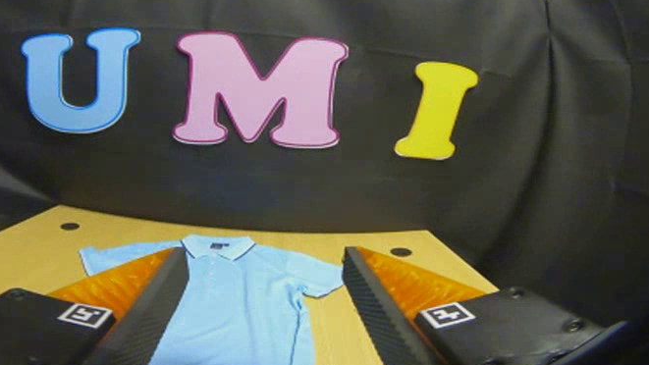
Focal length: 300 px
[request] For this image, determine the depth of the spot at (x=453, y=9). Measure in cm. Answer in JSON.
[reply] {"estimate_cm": 56.7}
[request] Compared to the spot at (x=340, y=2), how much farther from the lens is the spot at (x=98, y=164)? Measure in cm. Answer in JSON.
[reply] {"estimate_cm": 8.6}
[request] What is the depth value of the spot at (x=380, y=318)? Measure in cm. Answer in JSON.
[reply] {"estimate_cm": 10.0}
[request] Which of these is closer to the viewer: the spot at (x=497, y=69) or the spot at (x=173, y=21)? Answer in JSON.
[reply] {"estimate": "spot at (x=173, y=21)"}
